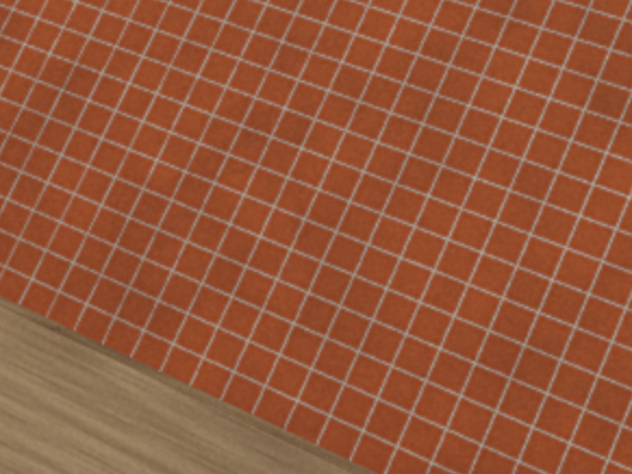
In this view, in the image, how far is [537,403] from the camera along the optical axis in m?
0.83

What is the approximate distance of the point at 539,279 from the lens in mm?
846

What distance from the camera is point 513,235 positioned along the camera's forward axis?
85.6 centimetres

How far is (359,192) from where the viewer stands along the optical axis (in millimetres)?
874

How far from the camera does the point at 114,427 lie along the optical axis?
0.757 feet

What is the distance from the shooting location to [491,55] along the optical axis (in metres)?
0.89
